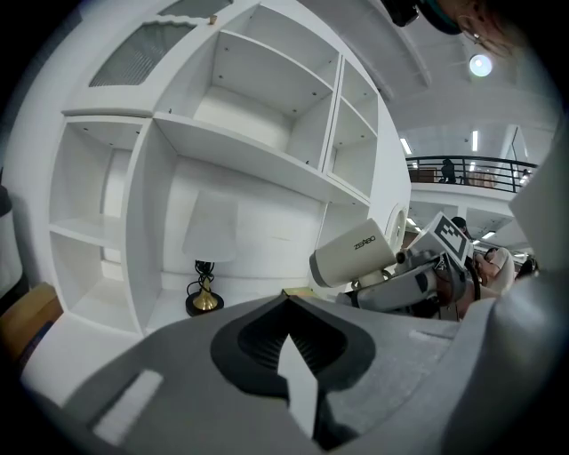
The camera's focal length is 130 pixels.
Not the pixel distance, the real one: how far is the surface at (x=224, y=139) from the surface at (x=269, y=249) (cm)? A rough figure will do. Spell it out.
Forty-six centimetres
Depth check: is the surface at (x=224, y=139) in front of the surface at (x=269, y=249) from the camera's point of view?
Yes
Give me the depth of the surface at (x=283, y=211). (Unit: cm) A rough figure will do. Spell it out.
Fifty-nine centimetres
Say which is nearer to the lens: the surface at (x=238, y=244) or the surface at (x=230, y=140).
The surface at (x=230, y=140)
